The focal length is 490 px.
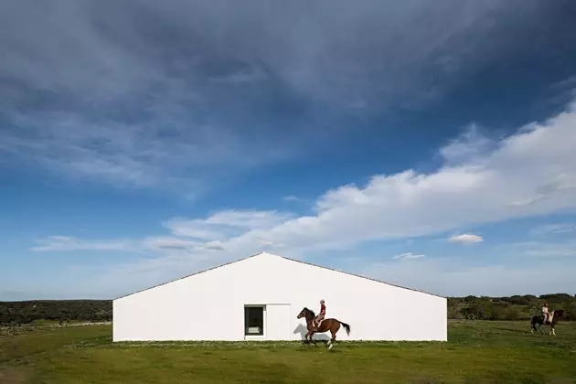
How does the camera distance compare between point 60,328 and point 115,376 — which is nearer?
point 115,376

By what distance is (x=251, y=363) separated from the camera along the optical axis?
53.6ft

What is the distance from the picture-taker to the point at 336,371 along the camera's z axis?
14578mm

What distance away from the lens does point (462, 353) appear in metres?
19.0

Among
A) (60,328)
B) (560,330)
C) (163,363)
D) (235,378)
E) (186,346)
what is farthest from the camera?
(60,328)

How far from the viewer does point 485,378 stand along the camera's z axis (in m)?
13.5

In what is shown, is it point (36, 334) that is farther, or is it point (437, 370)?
point (36, 334)

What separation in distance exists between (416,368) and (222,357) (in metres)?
6.93

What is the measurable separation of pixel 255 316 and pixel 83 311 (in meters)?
51.8

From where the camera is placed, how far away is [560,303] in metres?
58.4

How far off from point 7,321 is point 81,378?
148 feet

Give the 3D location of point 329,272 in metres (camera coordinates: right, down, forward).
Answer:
(2.20, 4.28, 26.05)

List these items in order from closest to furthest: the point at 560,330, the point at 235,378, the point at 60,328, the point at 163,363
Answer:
the point at 235,378 < the point at 163,363 < the point at 560,330 < the point at 60,328

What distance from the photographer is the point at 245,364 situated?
16.1 meters

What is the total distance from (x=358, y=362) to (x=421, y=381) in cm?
375

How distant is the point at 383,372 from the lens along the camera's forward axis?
14.4 meters

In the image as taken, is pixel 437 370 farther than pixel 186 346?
No

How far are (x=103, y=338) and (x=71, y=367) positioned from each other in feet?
40.6

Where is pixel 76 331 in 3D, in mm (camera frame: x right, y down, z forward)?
(-14816, 9760, 34438)

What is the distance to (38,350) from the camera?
22766 mm

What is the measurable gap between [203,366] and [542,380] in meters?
9.83

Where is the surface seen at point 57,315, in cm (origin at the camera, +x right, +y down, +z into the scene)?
(-2851, 1530, 6075)

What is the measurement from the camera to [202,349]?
20.5m
